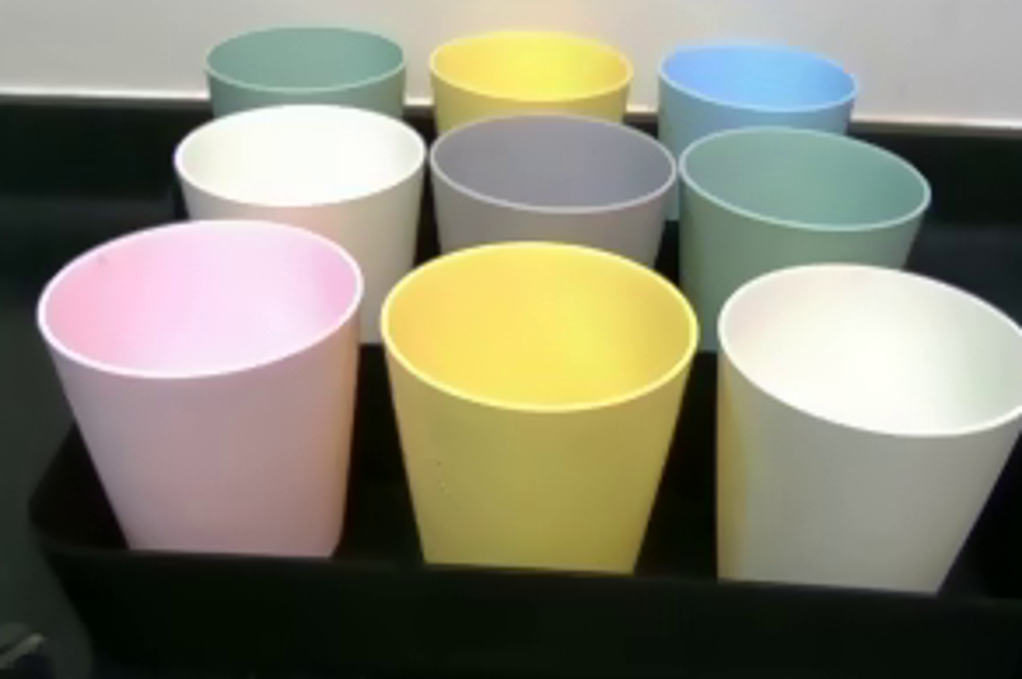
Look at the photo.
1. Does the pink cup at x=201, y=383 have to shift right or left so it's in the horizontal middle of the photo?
Right
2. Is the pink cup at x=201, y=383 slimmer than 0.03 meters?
No
